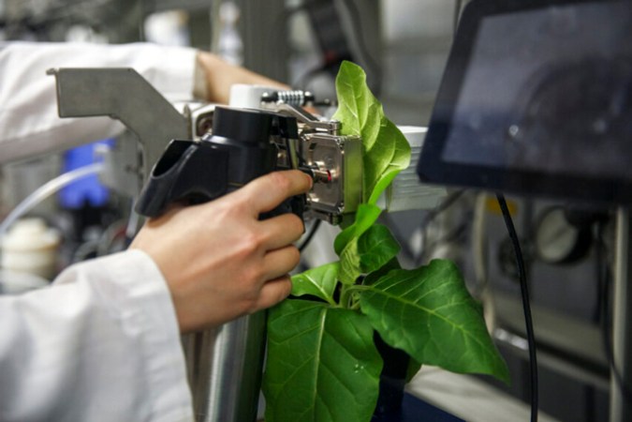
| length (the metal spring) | 2 inches |
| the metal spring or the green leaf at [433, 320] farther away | the metal spring |
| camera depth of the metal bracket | 34 inches |
